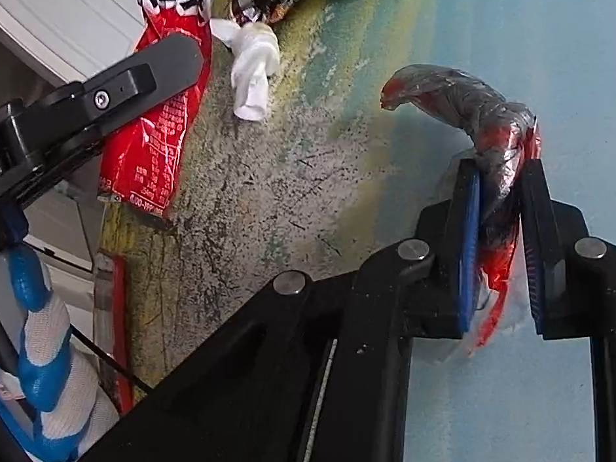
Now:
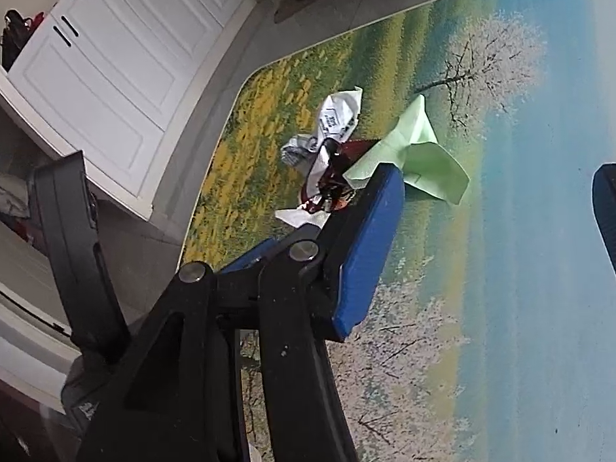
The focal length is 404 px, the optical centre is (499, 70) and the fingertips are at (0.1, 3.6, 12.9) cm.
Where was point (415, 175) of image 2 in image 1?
out of view
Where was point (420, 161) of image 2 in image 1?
out of view
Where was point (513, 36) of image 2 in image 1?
out of view
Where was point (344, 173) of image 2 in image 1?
out of view
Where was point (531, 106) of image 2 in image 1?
out of view
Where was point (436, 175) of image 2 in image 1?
out of view
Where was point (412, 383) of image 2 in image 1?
[319, 236]
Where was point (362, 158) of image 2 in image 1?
out of view
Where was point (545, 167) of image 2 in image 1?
out of view
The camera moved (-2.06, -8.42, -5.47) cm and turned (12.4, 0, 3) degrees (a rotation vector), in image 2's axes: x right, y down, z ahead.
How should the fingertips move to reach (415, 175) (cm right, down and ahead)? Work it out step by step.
Match in image 1: out of view, so can't triangulate
Estimated depth ≈ 26.9 cm
Right of the camera ≈ -5.8 cm
Down from the camera ≈ 7.3 cm
Offset = (right, down, depth) − fingertips = (-5.8, 7.3, 26.9) − (0.1, 3.6, 12.9) = (-5.9, 3.7, 14.0) cm
Is that point where the fingertips would close? no
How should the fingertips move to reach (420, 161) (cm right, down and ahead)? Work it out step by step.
Match in image 1: out of view, so can't triangulate
Estimated depth ≈ 26.0 cm
Right of the camera ≈ -5.2 cm
Down from the camera ≈ 6.0 cm
Offset = (right, down, depth) − fingertips = (-5.2, 6.0, 26.0) − (0.1, 3.6, 12.9) = (-5.3, 2.4, 13.1) cm
Is that point where the fingertips would close? no
